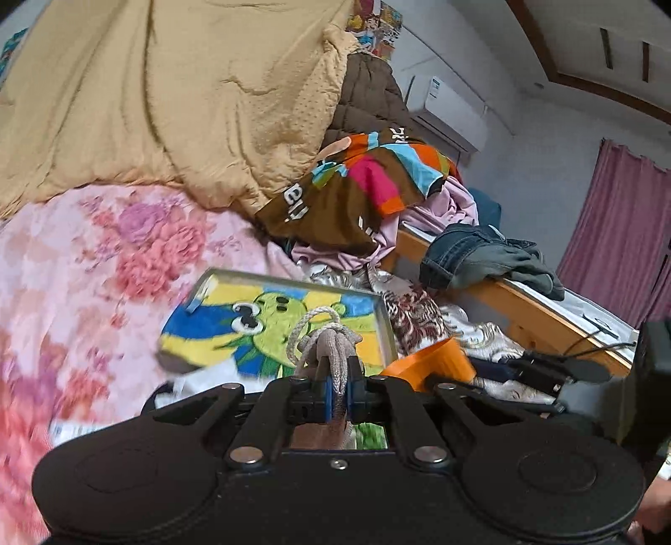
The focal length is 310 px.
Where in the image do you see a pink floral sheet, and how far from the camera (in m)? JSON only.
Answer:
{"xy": [84, 273], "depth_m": 0.441}

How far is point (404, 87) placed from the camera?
1524mm

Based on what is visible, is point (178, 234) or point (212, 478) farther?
point (178, 234)

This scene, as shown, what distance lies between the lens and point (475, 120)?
1770mm

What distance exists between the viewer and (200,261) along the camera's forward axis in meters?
0.641

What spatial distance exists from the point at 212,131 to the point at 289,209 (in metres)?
0.396

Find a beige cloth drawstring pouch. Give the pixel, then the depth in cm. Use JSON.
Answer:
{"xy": [331, 352], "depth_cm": 13.8}

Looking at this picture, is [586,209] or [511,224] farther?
[511,224]

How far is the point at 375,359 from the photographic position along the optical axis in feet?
1.698

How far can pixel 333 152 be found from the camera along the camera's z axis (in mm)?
830

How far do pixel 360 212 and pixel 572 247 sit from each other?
246.5 cm

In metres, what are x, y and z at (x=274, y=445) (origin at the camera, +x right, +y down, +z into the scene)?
(-0.015, 0.035, 0.063)

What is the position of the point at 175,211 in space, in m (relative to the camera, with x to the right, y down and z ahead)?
(-0.401, -0.192, 0.681)

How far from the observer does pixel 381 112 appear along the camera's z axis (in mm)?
937

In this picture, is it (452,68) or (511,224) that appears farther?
(511,224)

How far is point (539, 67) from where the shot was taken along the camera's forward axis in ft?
5.569

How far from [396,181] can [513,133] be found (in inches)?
104.66

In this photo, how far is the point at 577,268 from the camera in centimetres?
215.7

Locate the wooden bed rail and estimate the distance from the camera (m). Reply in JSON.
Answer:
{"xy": [545, 310], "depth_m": 0.512}

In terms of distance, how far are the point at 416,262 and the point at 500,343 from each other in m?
0.301
